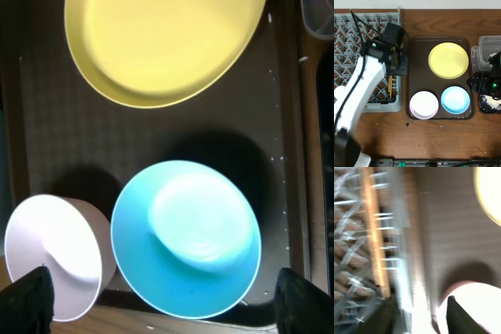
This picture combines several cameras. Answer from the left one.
Compute the distance between the fingertips and the blue bowl @ <187, 239>. I need it in m. Leave out the unit.
0.19
